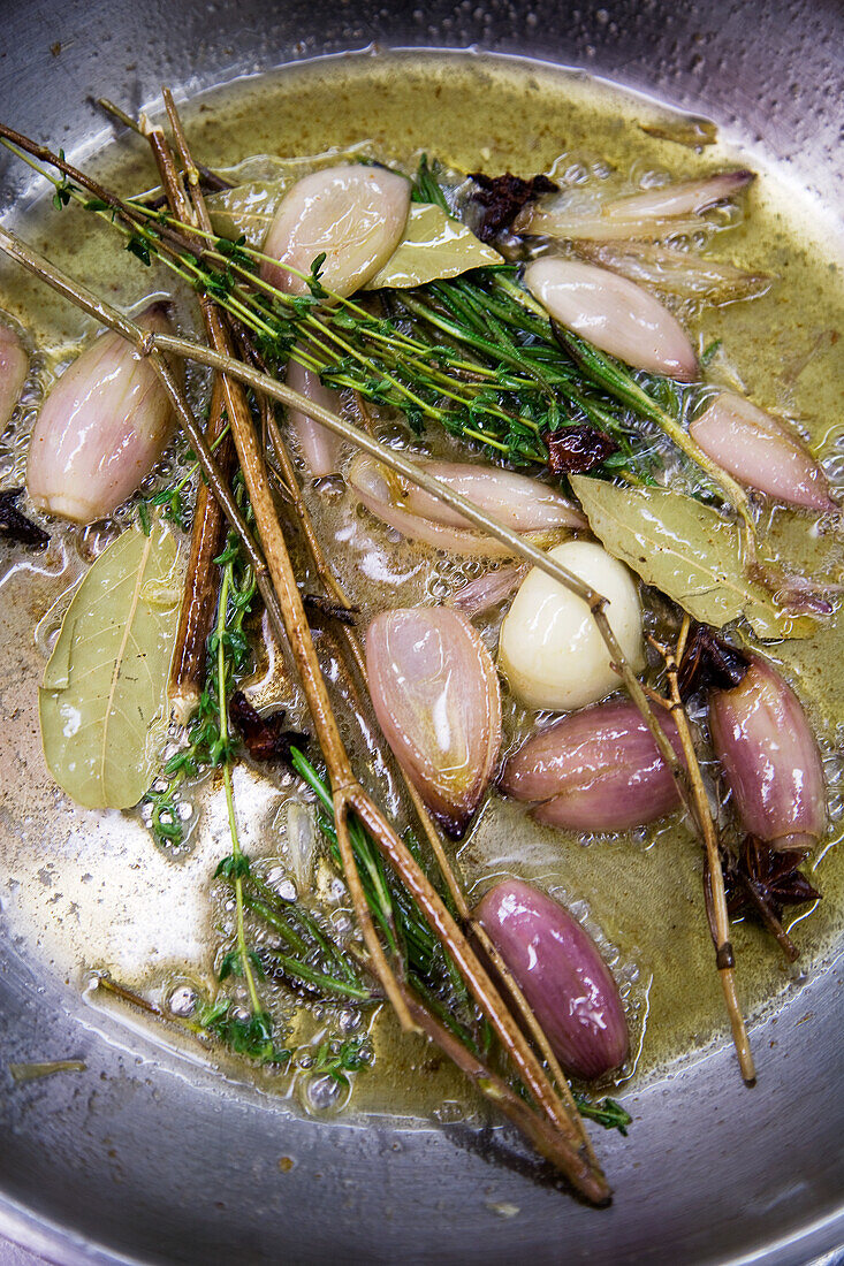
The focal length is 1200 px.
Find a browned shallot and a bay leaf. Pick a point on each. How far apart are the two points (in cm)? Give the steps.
Browned shallot: at (478, 489), depth ≈ 24.9 cm
Bay leaf: at (114, 673), depth ≈ 24.8 cm
Offset across the image ≈ 8.4 cm
Depth offset = 24.9 - 24.8 = 0.1 cm
Straight-line distance = √(offset across the image² + depth offset²) = √(8.4² + 0.1²) = 8.4 cm
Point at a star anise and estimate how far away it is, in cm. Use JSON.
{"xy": [766, 886], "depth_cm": 24.6}
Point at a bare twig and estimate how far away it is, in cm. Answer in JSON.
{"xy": [348, 780], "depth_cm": 22.5}
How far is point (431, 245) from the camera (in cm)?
25.8
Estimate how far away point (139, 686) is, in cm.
24.9
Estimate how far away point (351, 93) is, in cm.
28.7
